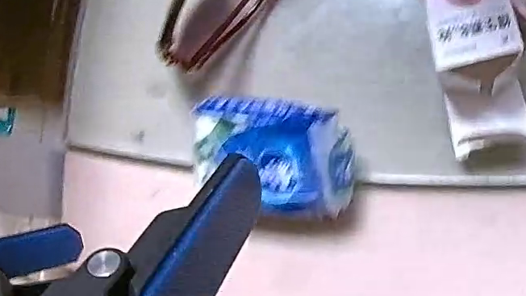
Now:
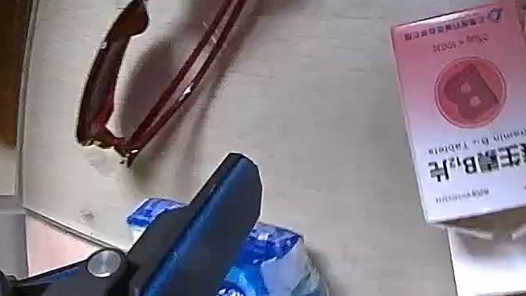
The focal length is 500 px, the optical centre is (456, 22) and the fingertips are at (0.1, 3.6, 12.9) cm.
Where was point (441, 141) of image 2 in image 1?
[446, 16]
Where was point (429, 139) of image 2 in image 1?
[438, 15]
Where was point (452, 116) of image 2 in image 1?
[453, 0]
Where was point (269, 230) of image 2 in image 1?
[313, 107]
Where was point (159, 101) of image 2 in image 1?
[217, 30]
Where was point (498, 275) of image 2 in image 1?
[483, 131]
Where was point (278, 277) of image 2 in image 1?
[320, 139]
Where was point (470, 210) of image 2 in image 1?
[464, 60]
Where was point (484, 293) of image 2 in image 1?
[473, 138]
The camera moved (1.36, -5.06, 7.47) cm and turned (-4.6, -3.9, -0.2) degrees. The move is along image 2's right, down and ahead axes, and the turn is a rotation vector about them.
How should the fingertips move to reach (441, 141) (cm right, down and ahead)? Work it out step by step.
Same point in image 1: (446, 16)
Lens distortion: small
With the camera's turn undone = (446, 16) rotated by (4.6, 3.9, 0.2) degrees = (480, -24)
Disparity in y = -24 − 141 = -165 px
Pixels from centre = -24 − 22 = -46 px
Depth = (focal length × move down − pixels from centre × move ahead) / disparity = (500 × (-5.06) − (-46) × 7.47) / (-165) = (-2530 − (-343.62)) / (-165) = -2186.38 / (-165) = 13.3 cm
Right of the camera = (x − centre x) × depth / focal length = (441 − 456) × 13.3 / 500 = -0.4 cm
Down from the camera = (y − centre y) × depth / focal length = (141 − 22) × 13.3 / 500 = 3.2 cm
From the fingertips = (right, down, depth) − fingertips = (-0.4, 3.2, 13.3) − (0.1, 3.6, 12.9) = (-0.5, -0.4, 0.4) cm
Would the fingertips close on that exact spot? yes
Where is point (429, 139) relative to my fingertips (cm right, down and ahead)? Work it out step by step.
Same point in image 1: (438, 15)
Lens distortion: small
With the camera's turn undone = (438, 15) rotated by (4.6, 3.9, 0.2) degrees = (472, -25)
Disparity in y = -25 − 139 = -164 px
Pixels from centre = -25 − 22 = -47 px
Depth = (focal length × move down − pixels from centre × move ahead) / disparity = (500 × (-5.06) − (-47) × 7.47) / (-164) = (-2530 − (-351.09)) / (-164) = -2178.91 / (-164) = 13.3 cm
Right of the camera = (x − centre x) × depth / focal length = (429 − 456) × 13.3 / 500 = -0.7 cm
Down from the camera = (y − centre y) × depth / focal length = (139 − 22) × 13.3 / 500 = 3.1 cm
From the fingertips = (right, down, depth) − fingertips = (-0.7, 3.1, 13.3) − (0.1, 3.6, 12.9) = (-0.8, -0.5, 0.4) cm
Would the fingertips close on that exact spot? yes
